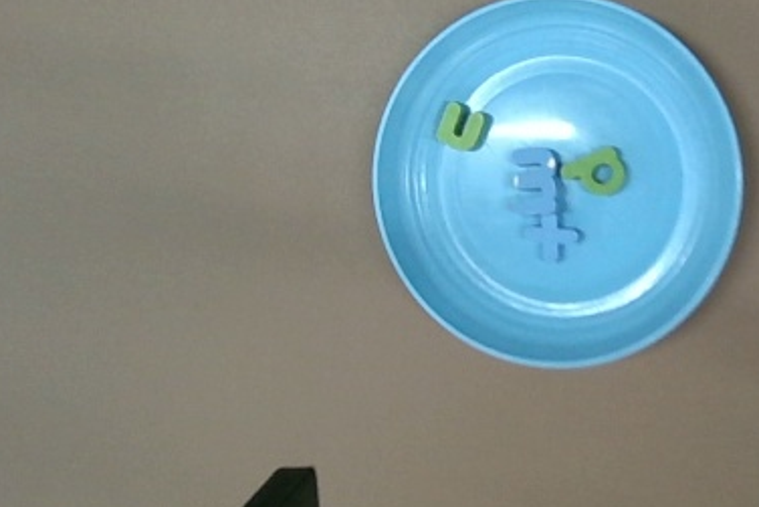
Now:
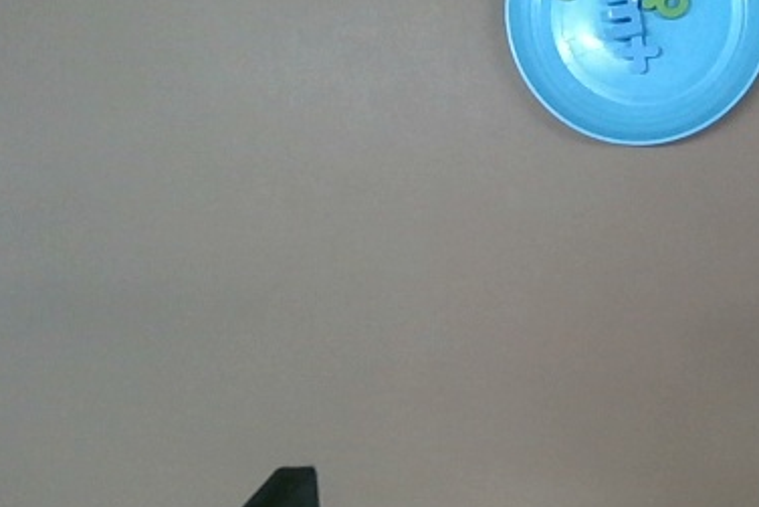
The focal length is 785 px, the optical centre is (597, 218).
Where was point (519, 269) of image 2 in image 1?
[371, 485]
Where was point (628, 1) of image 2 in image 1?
[543, 165]
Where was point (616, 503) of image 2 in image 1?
out of view
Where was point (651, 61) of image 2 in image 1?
[566, 249]
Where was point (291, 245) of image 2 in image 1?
[92, 407]
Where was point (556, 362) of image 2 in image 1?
out of view
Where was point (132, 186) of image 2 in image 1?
out of view
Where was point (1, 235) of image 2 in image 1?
out of view
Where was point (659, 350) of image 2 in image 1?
out of view
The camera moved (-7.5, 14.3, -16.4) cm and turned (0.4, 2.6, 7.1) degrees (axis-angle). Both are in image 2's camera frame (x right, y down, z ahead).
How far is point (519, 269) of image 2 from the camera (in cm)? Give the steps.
In image 1: (371, 485)
Lens distortion: small
Without the rotation = (371, 485) rotated by (-0.4, -2.6, -7.1) degrees = (367, 523)
Shift in y = 523 - 269 = 254 px
Pixels from centre = 523 - 218 = 305 px
Depth = (focal length * move down - pixels from centre * move ahead) / shift = (785 * 14.3 - 305 * (-16.4)) / 254 = (11225.5 - (-5002)) / 254 = 16227.5 / 254 = 63.9 cm
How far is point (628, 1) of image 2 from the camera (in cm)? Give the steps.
In image 1: (543, 165)
Lens distortion: small
Without the rotation = (543, 165) rotated by (-0.4, -2.6, -7.1) degrees = (501, 180)
Shift in y = 180 - 1 = 179 px
Pixels from centre = 180 - 218 = -38 px
Depth = (focal length * move down - pixels from centre * move ahead) / shift = (785 * 14.3 - (-38) * (-16.4)) / 179 = (11225.5 - 623.2) / 179 = 10602.3 / 179 = 59.2 cm
